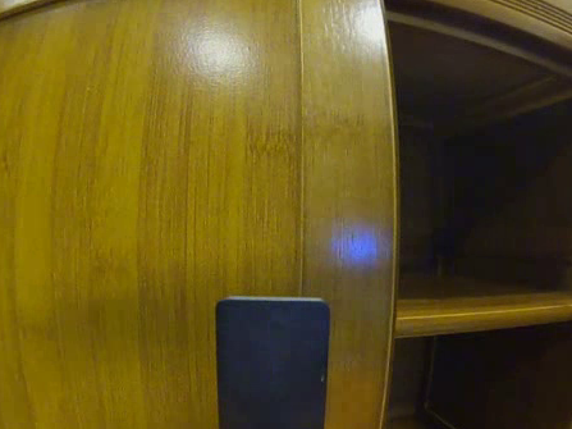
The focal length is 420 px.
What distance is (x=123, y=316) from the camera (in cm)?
15.9

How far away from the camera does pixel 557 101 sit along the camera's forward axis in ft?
1.126

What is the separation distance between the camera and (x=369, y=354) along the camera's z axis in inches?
6.03

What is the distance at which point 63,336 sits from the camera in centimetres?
15.8

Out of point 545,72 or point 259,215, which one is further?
point 545,72

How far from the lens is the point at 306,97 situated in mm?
166

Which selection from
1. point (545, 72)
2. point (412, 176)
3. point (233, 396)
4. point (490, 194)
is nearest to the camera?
point (233, 396)

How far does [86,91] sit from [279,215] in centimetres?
11.1

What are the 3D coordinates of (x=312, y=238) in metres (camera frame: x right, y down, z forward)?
(0.011, 0.011, 0.161)

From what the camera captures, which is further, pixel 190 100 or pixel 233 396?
pixel 190 100

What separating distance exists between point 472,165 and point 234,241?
1.506 feet

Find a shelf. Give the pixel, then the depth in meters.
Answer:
(500, 307), 0.260 meters

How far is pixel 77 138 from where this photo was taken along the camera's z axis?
6.49 inches

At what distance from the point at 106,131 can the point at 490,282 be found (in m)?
0.426

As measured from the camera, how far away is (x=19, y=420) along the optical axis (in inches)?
6.09

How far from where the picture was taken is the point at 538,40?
0.259 m

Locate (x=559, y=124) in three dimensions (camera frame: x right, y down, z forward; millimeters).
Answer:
(282, -118, 349)

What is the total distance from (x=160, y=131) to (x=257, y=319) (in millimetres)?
103
